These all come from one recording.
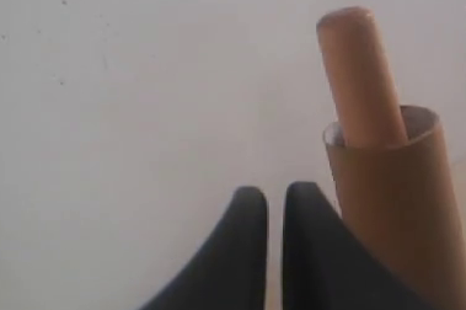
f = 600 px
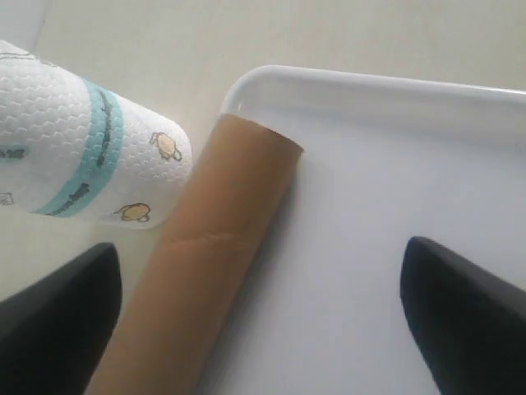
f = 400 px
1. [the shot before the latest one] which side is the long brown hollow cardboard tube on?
right
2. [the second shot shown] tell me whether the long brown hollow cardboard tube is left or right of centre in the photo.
left
